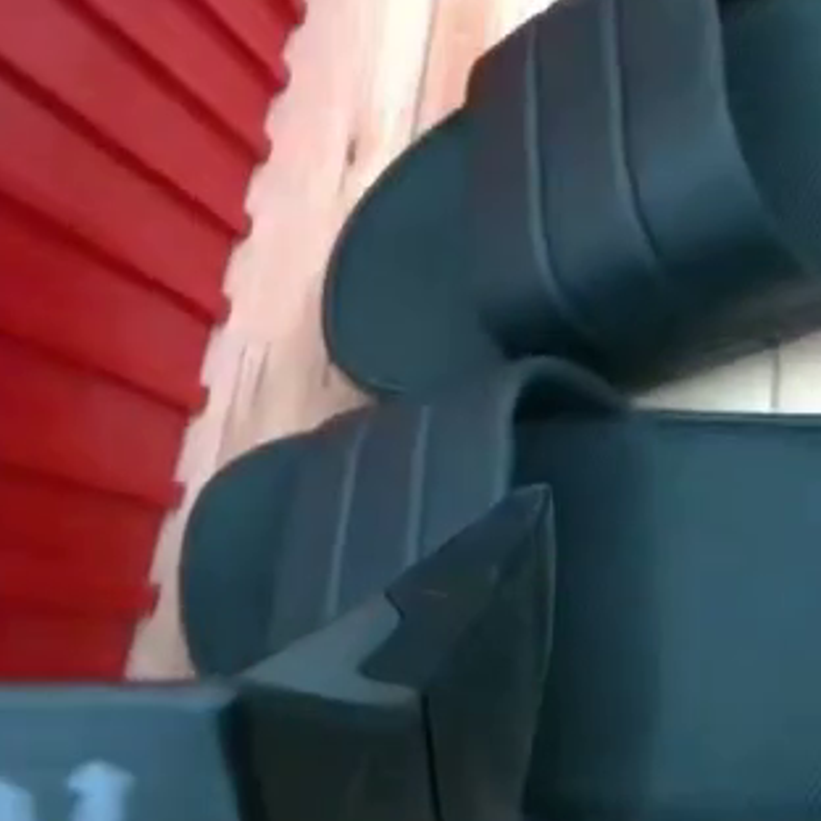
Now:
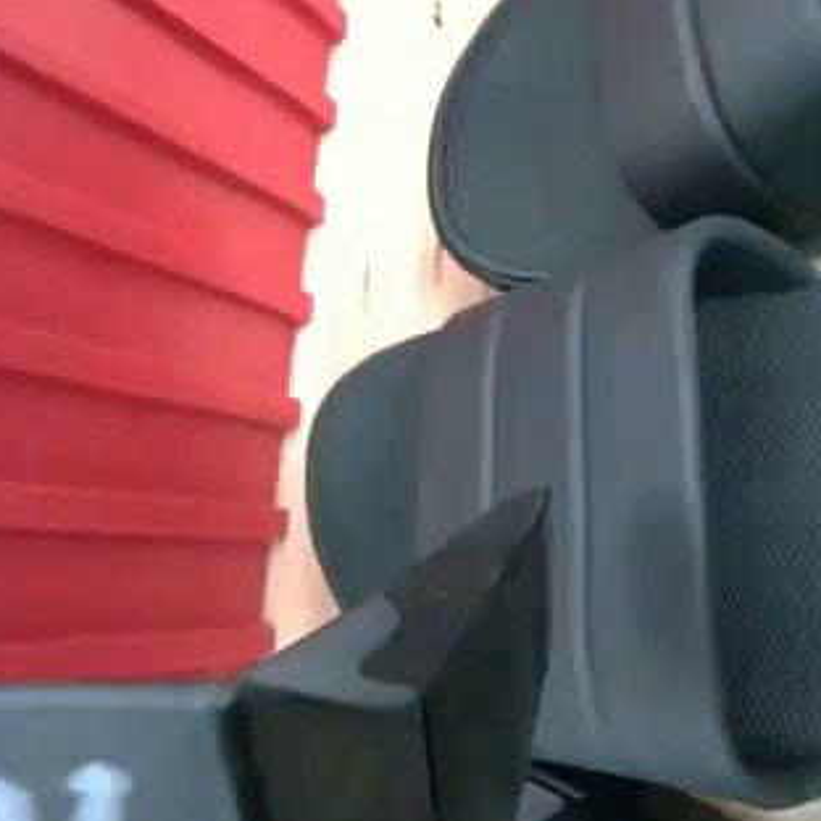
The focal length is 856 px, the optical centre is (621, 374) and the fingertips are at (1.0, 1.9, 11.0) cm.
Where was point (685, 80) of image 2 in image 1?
[533, 248]
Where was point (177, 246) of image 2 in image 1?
[91, 338]
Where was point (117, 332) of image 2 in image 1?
[23, 412]
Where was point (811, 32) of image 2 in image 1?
[627, 224]
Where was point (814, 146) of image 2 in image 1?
[626, 308]
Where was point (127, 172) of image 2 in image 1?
[53, 271]
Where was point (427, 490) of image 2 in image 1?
[286, 573]
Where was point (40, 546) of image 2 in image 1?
out of view
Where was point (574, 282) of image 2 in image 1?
[428, 398]
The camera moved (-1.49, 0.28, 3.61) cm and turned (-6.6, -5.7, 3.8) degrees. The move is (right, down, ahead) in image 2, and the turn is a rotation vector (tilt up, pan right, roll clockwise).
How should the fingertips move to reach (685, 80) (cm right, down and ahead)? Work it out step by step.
Match in image 1: (533, 248)
Lens distortion: small
With the camera's turn undone = (533, 248) rotated by (6.6, 5.7, -3.8) degrees = (606, 150)
Parallax in x = 606 − 685 = -79 px
Pixels from centre = 606 − 621 = -15 px
Depth = (focal length × move right − pixels from centre × move ahead) / parallax = (856 × (-1.49) − (-15) × 3.61) / (-79) = (-1275.44 − (-54.15)) / (-79) = -1221.29 / (-79) = 15.5 cm
Right of the camera = (x − centre x) × depth / focal length = (685 − 621) × 15.5 / 856 = 1.2 cm
Down from the camera = (y − centre y) × depth / focal length = (80 − 374) × 15.5 / 856 = -5.3 cm
Offset = (right, down, depth) − fingertips = (1.2, -5.3, 15.5) − (1.0, 1.9, 11.0) = (0.2, -7.2, 4.5) cm
Between the fingers? no
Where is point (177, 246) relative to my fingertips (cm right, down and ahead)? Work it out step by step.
Match in image 1: (91, 338)
Lens distortion: small
With the camera's turn undone = (91, 338) rotated by (6.6, 5.7, -3.8) degrees = (194, 274)
Parallax in y = 274 − 246 = 28 px
Pixels from centre = 274 − 374 = -100 px
Depth = (focal length × move down − pixels from centre × move ahead) / parallax = (856 × 0.28 − (-100) × 3.61) / 28 = (239.68 − (-361)) / 28 = 600.68 / 28 = 21.5 cm
Right of the camera ≈ -11.3 cm
Down from the camera ≈ -3.3 cm
Offset = (right, down, depth) − fingertips = (-11.3, -3.3, 21.5) − (1.0, 1.9, 11.0) = (-12.3, -5.2, 10.5) cm
Between the fingers? no
